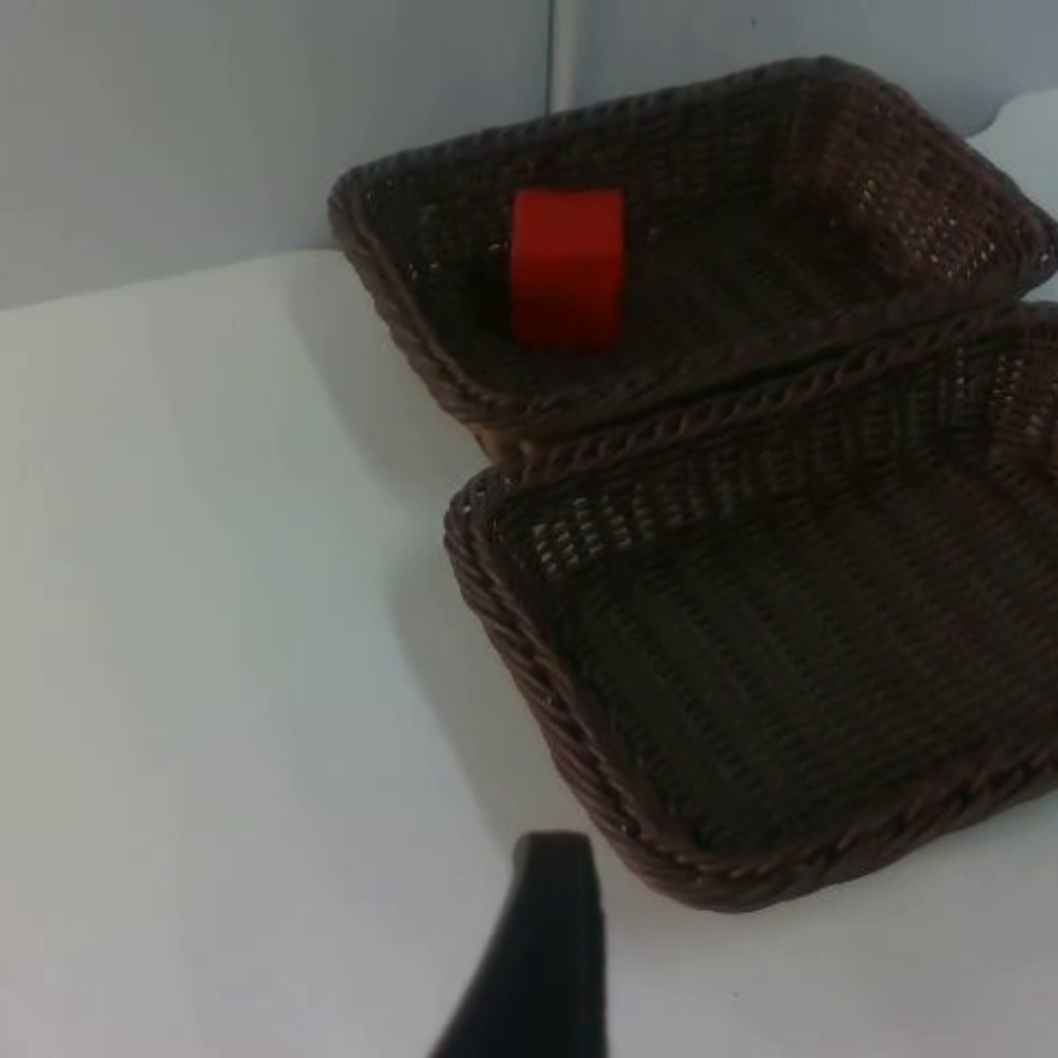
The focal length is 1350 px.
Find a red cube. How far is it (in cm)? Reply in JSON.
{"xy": [565, 265], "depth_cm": 58.5}
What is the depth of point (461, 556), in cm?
48.2
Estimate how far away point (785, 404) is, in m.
0.533
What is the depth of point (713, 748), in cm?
48.4
